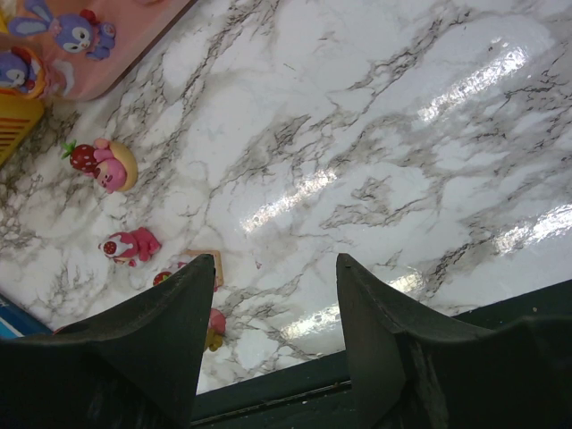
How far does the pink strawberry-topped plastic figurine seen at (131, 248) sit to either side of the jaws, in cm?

16.1 cm to the left

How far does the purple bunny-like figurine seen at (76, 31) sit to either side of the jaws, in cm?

18.8 cm to the left

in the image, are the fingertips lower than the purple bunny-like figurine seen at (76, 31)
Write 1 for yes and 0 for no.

1

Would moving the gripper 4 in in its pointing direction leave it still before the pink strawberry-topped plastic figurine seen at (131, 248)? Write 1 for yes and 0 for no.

1

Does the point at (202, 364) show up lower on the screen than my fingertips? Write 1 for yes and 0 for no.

1

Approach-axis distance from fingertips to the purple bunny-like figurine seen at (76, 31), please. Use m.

0.258 m

